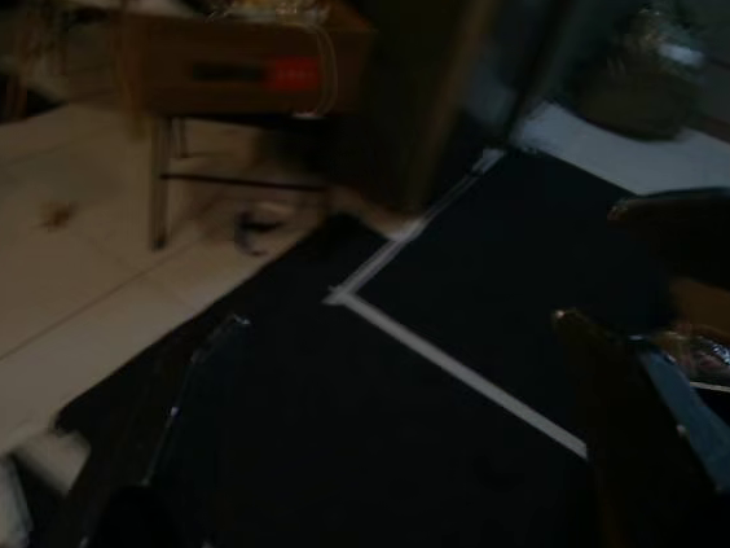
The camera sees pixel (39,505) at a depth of 77.6 centimetres.
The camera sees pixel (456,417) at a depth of 101.9 centimetres.
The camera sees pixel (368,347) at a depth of 109.9 centimetres.
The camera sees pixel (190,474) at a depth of 7.7 centimetres.
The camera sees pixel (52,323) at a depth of 101.4 centimetres.
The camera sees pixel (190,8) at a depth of 92.7 centimetres.
